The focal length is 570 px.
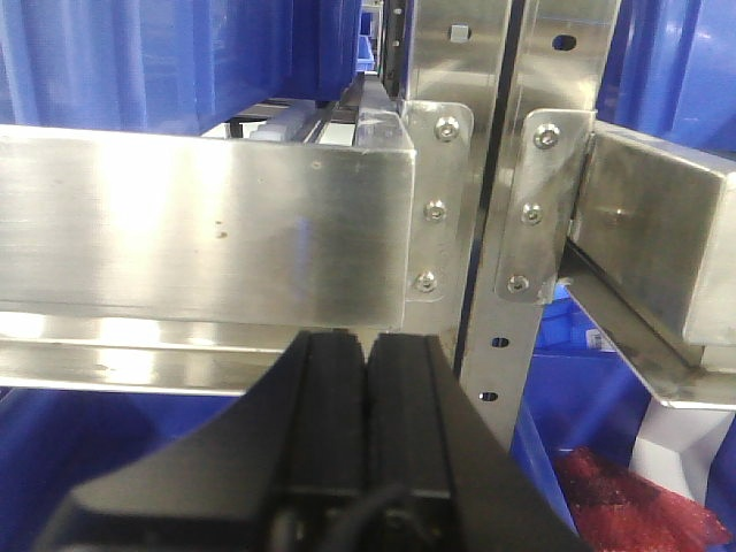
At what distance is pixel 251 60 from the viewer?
0.469 metres

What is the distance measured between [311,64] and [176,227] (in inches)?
20.75

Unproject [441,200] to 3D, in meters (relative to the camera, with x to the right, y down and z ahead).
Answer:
(0.049, -0.029, 0.322)

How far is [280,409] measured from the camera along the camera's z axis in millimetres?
82

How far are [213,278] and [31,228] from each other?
0.222ft

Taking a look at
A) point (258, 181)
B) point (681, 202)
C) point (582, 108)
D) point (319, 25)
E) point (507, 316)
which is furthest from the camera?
point (319, 25)

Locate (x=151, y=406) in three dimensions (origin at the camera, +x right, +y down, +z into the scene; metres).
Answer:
(-0.308, 0.235, 0.864)

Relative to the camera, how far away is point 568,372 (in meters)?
0.875

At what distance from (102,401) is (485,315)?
0.692 metres

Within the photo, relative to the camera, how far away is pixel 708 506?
826mm

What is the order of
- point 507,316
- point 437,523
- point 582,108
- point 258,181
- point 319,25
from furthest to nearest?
point 319,25, point 507,316, point 582,108, point 258,181, point 437,523

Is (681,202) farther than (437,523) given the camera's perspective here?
Yes

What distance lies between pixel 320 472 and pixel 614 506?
872 millimetres

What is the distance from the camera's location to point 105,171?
20.2cm

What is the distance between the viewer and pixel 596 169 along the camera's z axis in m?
0.311

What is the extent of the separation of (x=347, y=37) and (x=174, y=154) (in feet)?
1.739

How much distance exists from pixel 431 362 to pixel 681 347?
0.201 m

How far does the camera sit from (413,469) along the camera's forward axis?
0.071m

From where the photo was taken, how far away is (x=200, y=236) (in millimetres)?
205

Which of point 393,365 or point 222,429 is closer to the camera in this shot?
point 222,429

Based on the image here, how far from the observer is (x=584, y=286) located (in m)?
0.328

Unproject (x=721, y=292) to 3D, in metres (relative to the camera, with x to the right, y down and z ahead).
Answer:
(0.147, 0.017, 0.229)

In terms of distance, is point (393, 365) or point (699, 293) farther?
point (699, 293)
